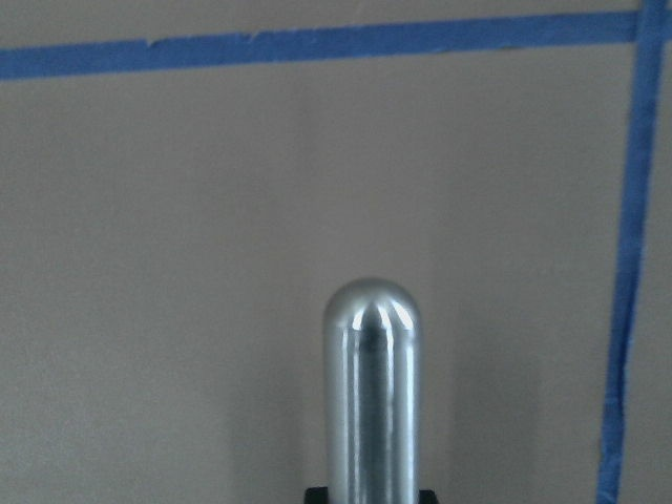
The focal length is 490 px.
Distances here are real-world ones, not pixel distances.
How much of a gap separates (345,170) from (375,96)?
0.027 meters

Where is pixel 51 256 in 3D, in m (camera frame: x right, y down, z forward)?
(-0.104, 0.001, 0.178)

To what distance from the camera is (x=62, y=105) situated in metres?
0.167

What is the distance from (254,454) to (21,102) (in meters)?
0.154

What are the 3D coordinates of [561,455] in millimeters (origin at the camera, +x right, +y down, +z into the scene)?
(91, 82, 198)

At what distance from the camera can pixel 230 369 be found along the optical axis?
188 millimetres

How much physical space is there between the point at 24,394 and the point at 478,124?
0.199 meters

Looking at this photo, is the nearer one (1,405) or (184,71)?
(184,71)

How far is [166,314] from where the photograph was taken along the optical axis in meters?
0.183

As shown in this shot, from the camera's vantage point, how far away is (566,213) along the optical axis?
17.7cm

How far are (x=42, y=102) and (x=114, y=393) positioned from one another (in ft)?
0.360

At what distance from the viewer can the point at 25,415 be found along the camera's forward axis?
0.630ft

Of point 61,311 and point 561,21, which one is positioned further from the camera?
point 61,311

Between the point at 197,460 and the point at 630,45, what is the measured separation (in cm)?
22.1

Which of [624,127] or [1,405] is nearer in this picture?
[624,127]

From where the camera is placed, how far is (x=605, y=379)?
0.628ft

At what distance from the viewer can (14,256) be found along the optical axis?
17.8 centimetres

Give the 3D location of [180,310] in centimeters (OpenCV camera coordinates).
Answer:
(-5.9, 2.1, 18.3)

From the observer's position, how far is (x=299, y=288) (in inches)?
7.15

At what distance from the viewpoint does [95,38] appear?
0.531 feet

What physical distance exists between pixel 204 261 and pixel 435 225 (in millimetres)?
85
